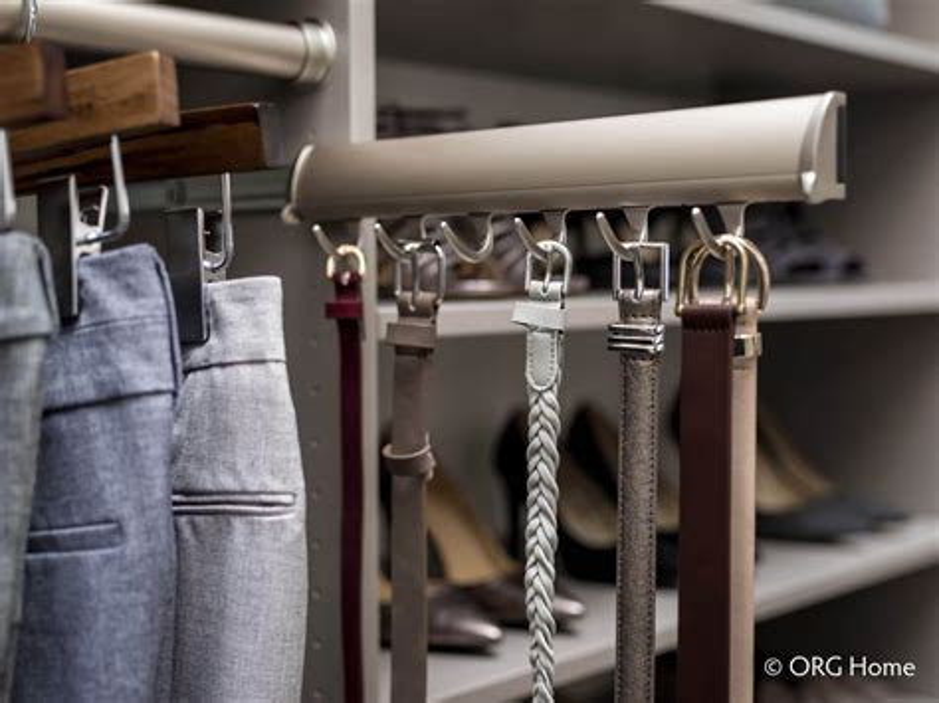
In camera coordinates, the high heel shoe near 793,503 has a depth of 213.8 cm.
